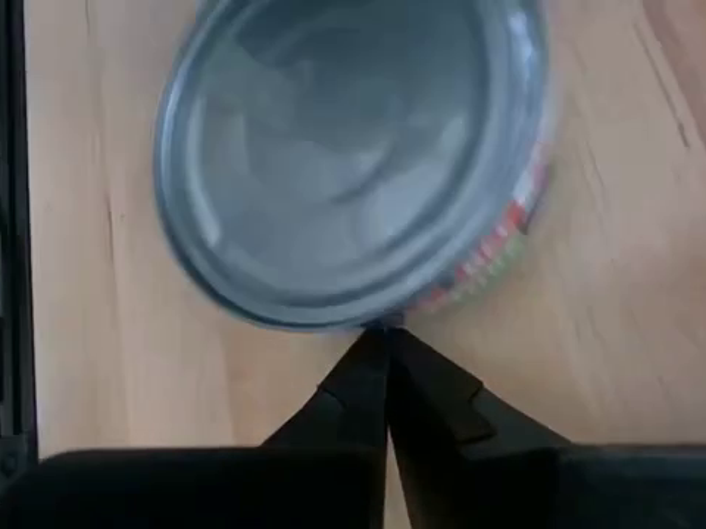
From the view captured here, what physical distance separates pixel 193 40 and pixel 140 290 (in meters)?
0.084

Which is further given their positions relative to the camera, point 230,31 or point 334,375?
point 230,31

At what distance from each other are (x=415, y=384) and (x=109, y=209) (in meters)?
0.143

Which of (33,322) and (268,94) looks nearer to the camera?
(268,94)

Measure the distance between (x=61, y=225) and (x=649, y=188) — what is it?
19.6 centimetres

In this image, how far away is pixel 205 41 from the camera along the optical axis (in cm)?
11.4

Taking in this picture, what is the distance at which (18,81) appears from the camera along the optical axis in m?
0.216

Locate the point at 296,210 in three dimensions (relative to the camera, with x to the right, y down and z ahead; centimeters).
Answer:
(-1.2, -1.2, 10.3)

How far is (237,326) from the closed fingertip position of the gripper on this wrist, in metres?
0.051

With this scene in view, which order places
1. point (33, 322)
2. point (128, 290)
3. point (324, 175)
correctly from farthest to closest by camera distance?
1. point (33, 322)
2. point (128, 290)
3. point (324, 175)

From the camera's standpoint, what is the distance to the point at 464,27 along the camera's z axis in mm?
92

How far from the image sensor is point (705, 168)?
89mm

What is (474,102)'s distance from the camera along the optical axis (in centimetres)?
9.0

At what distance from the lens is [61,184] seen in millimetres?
190

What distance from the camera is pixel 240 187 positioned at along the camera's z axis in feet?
0.359

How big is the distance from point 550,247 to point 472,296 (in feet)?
0.063

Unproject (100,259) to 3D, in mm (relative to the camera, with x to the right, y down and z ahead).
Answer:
(-92, -2, 171)

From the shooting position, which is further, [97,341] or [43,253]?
[43,253]

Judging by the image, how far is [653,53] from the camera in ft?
0.314

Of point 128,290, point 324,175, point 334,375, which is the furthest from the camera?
point 128,290

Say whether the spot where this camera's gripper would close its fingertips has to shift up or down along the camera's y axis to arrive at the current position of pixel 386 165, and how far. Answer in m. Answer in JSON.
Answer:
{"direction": "up", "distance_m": 0.039}

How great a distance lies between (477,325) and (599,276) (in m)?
0.026

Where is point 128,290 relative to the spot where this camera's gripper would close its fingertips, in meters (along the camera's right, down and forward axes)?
(-0.086, -0.010, 0.052)

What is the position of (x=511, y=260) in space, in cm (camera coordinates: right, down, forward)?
(3.4, -0.1, 10.3)

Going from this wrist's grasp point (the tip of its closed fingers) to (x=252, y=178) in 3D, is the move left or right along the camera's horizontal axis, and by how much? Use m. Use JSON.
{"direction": "left", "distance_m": 0.032}

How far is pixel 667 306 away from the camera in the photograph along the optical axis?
8.9 centimetres

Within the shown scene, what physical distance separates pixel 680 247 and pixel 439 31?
0.062 metres
